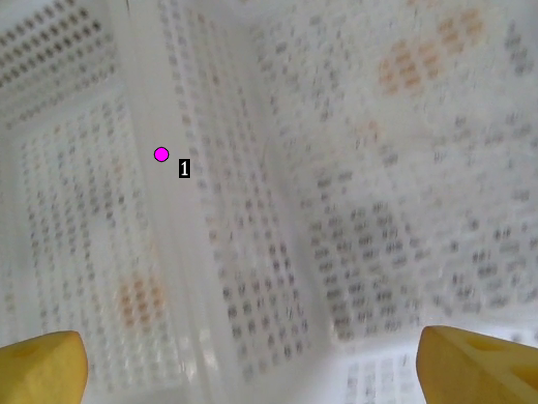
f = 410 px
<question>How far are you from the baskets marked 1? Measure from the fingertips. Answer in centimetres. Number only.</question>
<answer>15.6</answer>
